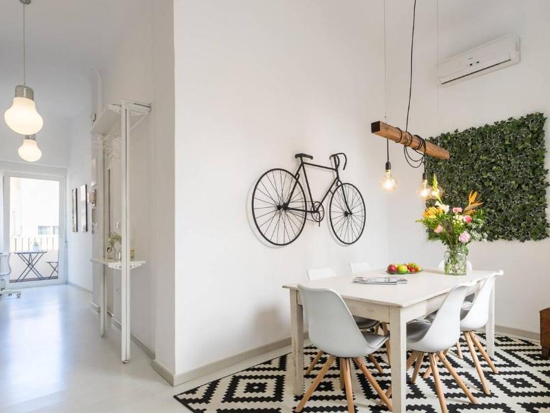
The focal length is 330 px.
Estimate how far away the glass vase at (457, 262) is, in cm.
292.0
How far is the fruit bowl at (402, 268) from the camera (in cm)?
311.1
